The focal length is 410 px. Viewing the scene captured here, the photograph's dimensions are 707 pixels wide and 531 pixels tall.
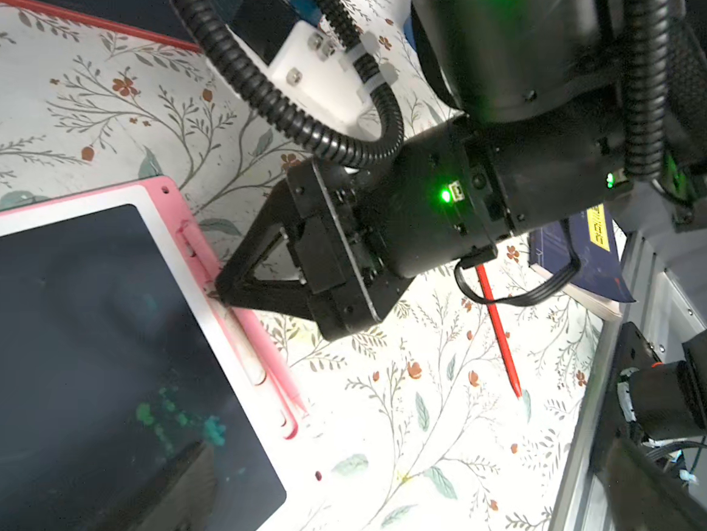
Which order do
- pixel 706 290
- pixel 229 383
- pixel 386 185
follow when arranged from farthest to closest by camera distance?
pixel 706 290 → pixel 229 383 → pixel 386 185

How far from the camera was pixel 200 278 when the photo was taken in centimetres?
24.2

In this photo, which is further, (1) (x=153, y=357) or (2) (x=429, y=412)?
(2) (x=429, y=412)

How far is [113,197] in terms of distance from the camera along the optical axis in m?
0.234

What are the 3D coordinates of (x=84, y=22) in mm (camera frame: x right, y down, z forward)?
(-161, -139, 261)

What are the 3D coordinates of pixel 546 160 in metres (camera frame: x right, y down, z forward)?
(0.068, -0.034, 0.133)

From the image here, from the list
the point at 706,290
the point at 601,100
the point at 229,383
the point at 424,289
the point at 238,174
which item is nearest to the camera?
the point at 601,100

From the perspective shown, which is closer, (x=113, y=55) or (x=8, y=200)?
(x=8, y=200)

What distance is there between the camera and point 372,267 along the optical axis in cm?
16.1

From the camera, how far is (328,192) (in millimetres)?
152

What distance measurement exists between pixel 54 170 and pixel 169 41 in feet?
0.377

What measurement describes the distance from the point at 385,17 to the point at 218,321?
0.365 metres

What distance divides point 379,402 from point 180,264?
141mm

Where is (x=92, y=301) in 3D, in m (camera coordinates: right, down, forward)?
(-0.120, 0.014, 0.213)

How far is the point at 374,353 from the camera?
0.914 feet

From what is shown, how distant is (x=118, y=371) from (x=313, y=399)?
97mm

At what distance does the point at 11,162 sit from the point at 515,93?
23.7 cm

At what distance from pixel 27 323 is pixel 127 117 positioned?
11.9cm

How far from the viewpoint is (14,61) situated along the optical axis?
235 millimetres

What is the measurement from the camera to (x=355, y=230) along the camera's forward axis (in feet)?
0.525

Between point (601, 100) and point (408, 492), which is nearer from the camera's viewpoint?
point (601, 100)

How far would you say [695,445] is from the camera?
0.357 metres

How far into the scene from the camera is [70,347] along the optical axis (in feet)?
0.665
